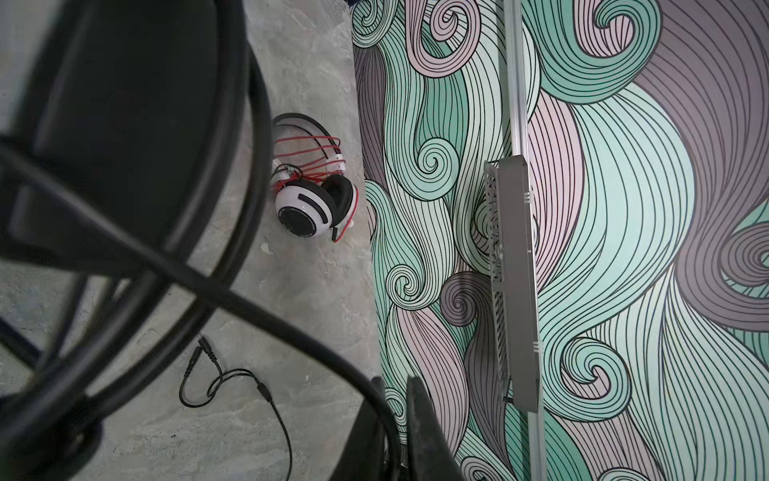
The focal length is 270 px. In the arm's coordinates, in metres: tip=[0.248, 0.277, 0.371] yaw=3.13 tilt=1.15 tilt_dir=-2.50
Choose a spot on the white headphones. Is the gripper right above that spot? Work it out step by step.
White headphones: pixel (313, 207)
Going straight down, the gripper lands at: (73, 313)
Gap right in the picture: about 0.229 m
Gap up in the picture: about 0.136 m
Picture right, in the arm's axes = (cos(yaw), sin(yaw)) = (cos(3.13), sin(3.13)) = (-1.000, 0.012)
Picture up, in the arm's axes = (-sin(yaw), cos(yaw)) = (-0.012, -1.000)
Move = gap right * picture right + gap up * picture up = 0.229 * (-1.000, 0.012) + 0.136 * (-0.012, -1.000) = (-0.231, -0.133) m
Target = tip + move = (0.248, 0.277) + (-0.231, -0.133) = (0.017, 0.144) m
Distance to move = sqrt((-0.231)^2 + (-0.133)^2) = 0.267 m
Lined up (within 0.02 m)? 0.267 >= 0.02, so no
